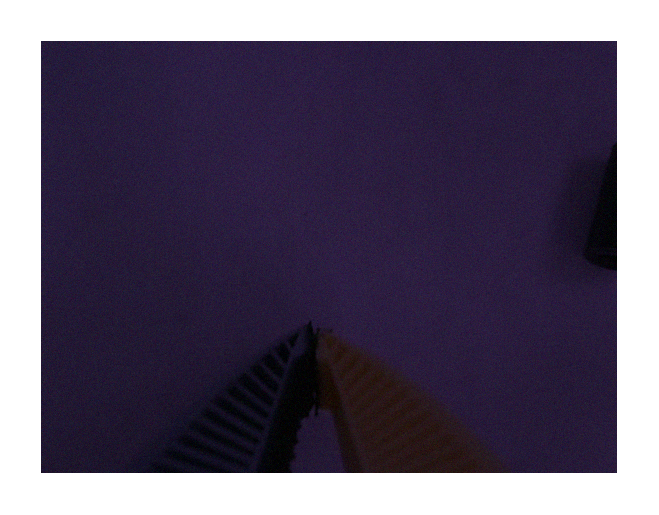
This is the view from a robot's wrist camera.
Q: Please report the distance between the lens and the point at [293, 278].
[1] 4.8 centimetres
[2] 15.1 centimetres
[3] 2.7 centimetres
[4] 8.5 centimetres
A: 2
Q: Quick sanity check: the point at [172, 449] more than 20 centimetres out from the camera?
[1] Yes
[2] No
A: 2
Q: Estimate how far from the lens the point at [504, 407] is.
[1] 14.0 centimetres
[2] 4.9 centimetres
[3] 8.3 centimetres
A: 1
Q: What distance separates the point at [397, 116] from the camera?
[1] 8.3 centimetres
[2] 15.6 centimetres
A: 2
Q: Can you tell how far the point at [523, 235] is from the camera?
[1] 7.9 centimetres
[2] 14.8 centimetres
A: 2
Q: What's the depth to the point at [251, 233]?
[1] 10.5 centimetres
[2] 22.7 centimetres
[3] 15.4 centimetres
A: 3
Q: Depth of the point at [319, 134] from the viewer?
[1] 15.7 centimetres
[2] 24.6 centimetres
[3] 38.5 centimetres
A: 1
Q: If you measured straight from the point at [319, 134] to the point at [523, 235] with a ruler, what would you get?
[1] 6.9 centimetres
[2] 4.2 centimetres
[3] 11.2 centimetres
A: 1
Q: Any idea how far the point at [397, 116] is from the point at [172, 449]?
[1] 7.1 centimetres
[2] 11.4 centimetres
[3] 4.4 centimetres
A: 2
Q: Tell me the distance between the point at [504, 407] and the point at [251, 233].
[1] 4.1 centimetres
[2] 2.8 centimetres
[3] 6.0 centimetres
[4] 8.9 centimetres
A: 4
